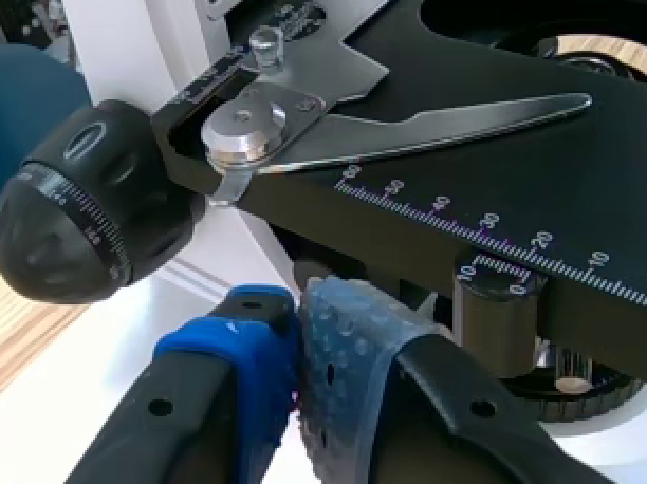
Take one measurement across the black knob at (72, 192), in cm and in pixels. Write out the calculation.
True size ≈ 4.8 cm
Endpoints: (40, 143), (131, 281)
Size in pixels = √((131 − 40)² + (281 − 143)²) = 165 px
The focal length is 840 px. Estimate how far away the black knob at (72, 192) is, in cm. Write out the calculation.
Depth = focal length × true size / size in pixels = 840 × 4.8 / 165 = 24.4 cm
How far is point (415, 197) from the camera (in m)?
0.15
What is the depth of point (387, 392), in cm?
10.7
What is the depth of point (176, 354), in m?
0.11
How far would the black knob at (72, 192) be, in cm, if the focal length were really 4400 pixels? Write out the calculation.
Depth = focal length × true size / size in pixels = 4400 × 4.8 / 165 = 128.0 cm
